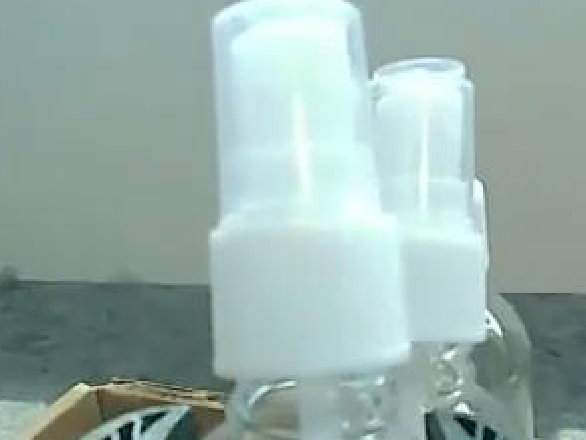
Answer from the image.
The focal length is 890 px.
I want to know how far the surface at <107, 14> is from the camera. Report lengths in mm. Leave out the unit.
403
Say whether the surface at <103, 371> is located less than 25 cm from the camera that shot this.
no
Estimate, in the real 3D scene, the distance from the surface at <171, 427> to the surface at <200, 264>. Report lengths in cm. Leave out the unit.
32.1
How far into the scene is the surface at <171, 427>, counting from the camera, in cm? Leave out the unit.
11.6
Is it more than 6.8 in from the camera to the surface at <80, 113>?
yes
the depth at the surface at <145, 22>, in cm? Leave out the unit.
40.1
